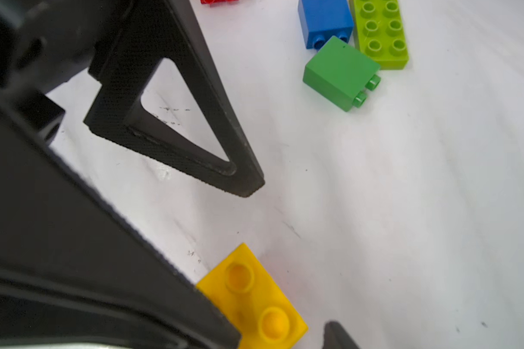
1. Suppose the yellow lego brick at pixel (242,289) is centered in the frame; which way should the camera turn to center the blue brick at pixel (325,16) instead, right or left?
right
2. If this photo is mirrored horizontally, which side of the yellow lego brick at pixel (242,289) will the blue brick at pixel (325,16) be on, left or right?
left
3. If a cord tied at the lens exactly reached the yellow lego brick at pixel (242,289), would it be too short for the blue brick at pixel (325,16)?
yes
4. Which of the yellow lego brick at pixel (242,289) or the blue brick at pixel (325,16) leaves more empty space between itself and the top of the image?
the yellow lego brick
5. Suppose we store range-from-camera for the yellow lego brick at pixel (242,289) and the blue brick at pixel (325,16). Which gets the maximum of the two ranges, the blue brick at pixel (325,16) or the yellow lego brick at pixel (242,289)?
the blue brick
